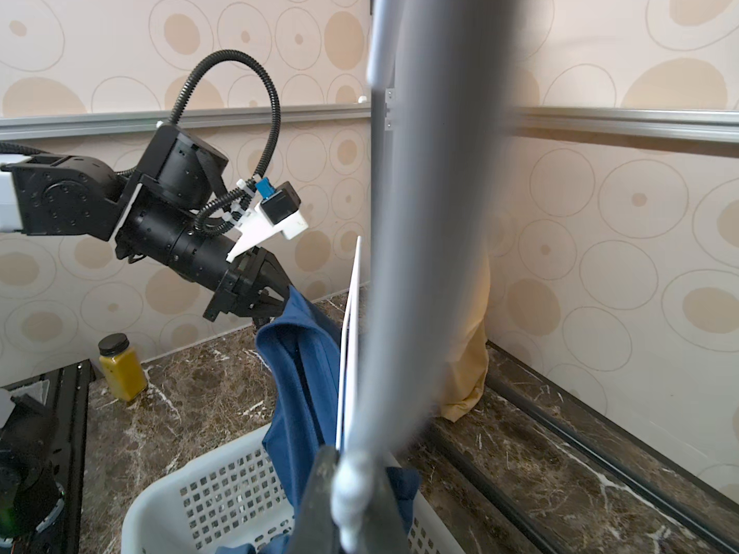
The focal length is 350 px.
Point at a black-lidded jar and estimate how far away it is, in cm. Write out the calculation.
Location: (121, 368)
Endpoints: (106, 336), (134, 397)
Size in pixels = √((134 − 106)² + (397 − 336)²) = 67 px
Physical size ≈ 11.4 cm
Depth = focal length × physical size / size in pixels = 350 × 11.4 / 67 = 59.6 cm
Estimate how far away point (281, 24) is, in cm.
69.1
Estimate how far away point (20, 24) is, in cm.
50.5
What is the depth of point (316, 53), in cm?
74.8
